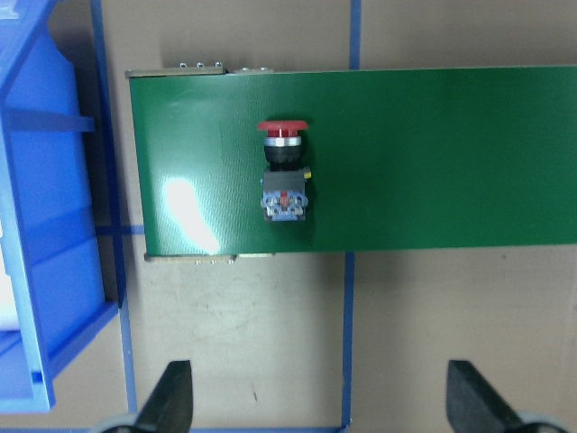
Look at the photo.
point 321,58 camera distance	15.6 inches.
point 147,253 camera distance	14.4 inches.
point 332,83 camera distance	13.2 inches.
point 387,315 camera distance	17.7 inches.
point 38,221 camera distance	12.7 inches.
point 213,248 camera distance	14.2 inches.
